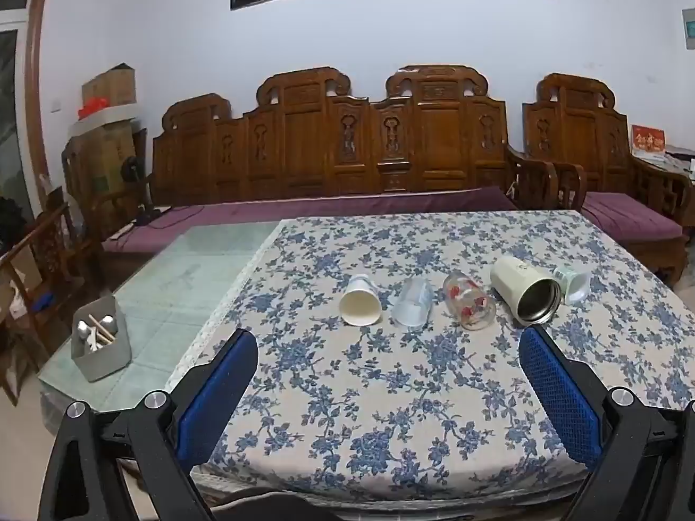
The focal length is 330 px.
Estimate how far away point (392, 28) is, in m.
1.46
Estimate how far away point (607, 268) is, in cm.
65.2
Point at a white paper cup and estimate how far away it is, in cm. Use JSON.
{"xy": [358, 304], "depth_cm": 53.5}
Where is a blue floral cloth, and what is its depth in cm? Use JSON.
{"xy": [382, 414], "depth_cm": 37.3}
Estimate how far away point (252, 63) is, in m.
1.54
